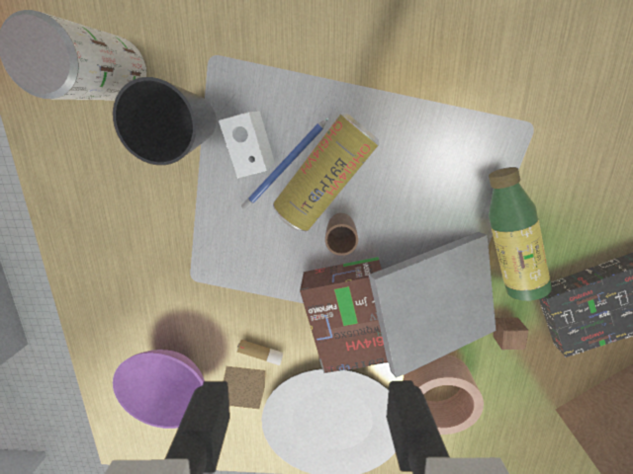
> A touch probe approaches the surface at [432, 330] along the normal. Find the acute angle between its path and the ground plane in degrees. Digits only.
67
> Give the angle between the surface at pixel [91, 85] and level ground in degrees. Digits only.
90
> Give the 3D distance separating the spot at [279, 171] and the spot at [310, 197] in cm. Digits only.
6.2
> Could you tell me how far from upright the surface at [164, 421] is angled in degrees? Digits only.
25
